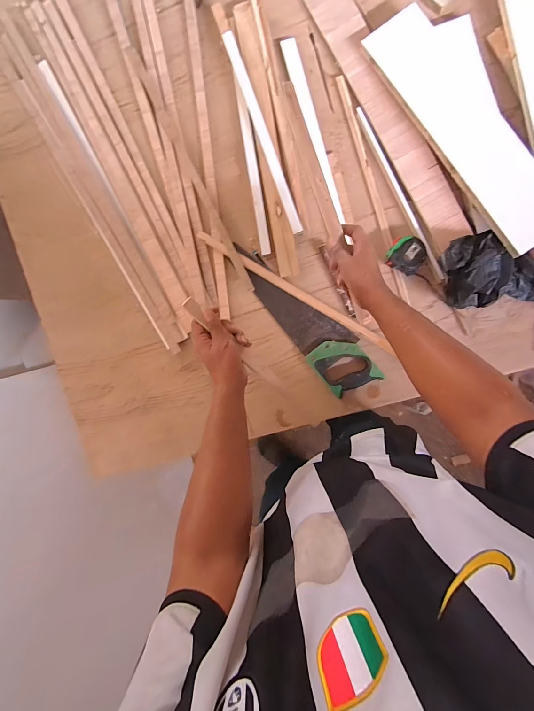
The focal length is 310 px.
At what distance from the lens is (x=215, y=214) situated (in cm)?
69.9

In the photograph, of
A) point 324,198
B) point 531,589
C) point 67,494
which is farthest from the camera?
point 67,494

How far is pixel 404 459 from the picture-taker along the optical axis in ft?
1.67

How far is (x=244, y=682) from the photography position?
0.751ft

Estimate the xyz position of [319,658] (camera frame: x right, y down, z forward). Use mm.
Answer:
(38, 220, 227)

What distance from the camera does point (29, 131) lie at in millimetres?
726

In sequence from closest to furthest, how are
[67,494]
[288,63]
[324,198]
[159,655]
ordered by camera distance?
[159,655], [324,198], [288,63], [67,494]

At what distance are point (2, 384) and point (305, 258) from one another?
1.22 metres

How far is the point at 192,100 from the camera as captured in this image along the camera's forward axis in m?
0.69

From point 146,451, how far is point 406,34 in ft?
3.44

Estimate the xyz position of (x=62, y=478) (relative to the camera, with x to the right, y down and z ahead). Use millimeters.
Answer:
(-860, 517, 1319)

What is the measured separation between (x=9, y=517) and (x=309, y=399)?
127.9cm

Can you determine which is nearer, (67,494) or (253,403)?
(253,403)

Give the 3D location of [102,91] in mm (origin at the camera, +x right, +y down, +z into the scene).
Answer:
(-369, -593, 704)

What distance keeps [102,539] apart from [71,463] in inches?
14.95

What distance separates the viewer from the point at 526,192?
603 millimetres

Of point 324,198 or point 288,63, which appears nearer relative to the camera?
point 324,198

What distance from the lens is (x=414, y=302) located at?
0.68 m

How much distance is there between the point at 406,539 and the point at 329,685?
118 mm

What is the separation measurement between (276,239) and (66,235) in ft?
1.61

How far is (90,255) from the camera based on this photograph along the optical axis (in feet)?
2.42

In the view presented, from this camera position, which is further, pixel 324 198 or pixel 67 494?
pixel 67 494

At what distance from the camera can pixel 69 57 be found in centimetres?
69.3
